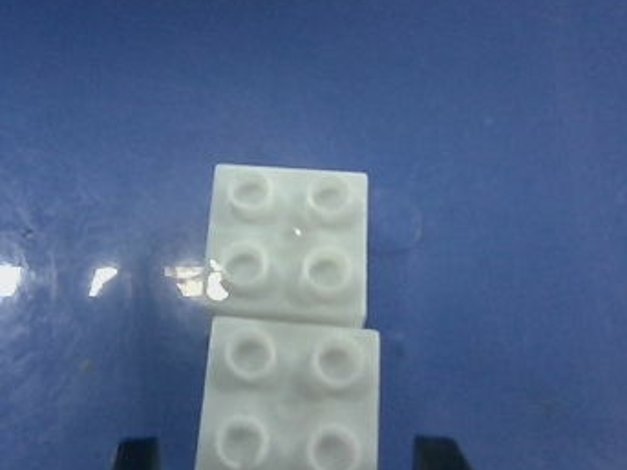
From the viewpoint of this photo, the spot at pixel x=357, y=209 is 17.4 cm away.
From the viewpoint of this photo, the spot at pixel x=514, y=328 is 18.8 cm away.
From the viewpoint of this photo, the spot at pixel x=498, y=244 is 19.6 cm away.
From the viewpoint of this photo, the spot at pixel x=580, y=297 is 19.2 cm away.
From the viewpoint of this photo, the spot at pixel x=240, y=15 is 21.8 cm away.
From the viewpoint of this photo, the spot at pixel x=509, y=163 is 20.4 cm away.
